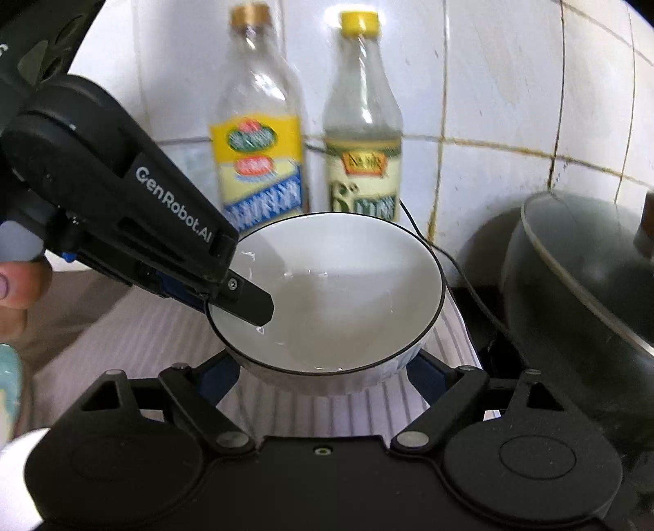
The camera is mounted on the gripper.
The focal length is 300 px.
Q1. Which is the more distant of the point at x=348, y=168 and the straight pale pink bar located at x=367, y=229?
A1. Not visible.

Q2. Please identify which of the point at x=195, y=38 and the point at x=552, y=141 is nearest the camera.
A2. The point at x=195, y=38.

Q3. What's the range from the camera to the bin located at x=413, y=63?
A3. Bin not visible.

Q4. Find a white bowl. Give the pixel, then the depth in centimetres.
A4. x=339, y=295, 17.5cm

